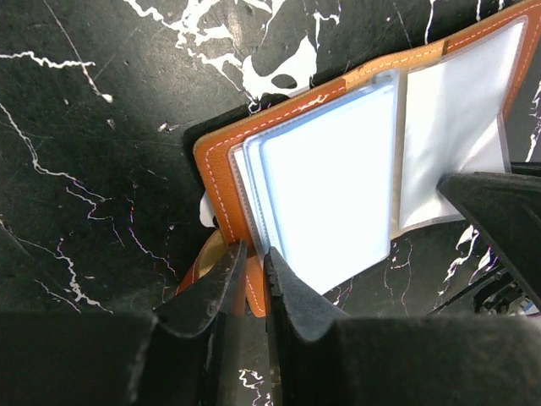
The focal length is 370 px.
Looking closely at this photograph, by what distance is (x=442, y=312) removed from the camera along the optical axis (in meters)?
0.32

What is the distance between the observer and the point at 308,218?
0.491ft

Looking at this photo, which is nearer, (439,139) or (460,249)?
(439,139)

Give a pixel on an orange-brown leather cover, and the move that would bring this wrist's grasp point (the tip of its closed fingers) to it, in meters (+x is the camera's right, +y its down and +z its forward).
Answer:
(221, 182), offset (-0.009, -0.026, -0.026)

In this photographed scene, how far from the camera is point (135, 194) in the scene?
118 millimetres

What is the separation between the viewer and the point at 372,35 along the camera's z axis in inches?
5.11

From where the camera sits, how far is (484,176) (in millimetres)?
171

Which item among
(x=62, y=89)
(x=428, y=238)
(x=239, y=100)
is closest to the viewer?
(x=62, y=89)

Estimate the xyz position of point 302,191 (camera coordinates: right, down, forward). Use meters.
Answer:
(0.012, -0.004, 0.140)

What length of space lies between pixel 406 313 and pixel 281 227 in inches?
7.17

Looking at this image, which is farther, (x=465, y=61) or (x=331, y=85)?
(x=465, y=61)

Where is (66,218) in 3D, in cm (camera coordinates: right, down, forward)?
(-6.3, 0.5, 11.1)

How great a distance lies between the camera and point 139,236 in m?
0.13

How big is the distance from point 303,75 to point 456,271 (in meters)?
0.23

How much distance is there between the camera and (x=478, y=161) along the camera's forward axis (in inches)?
7.32

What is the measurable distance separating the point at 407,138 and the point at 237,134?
0.08 metres

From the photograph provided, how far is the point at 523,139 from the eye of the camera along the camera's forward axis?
222 mm

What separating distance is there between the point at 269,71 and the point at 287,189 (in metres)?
0.04
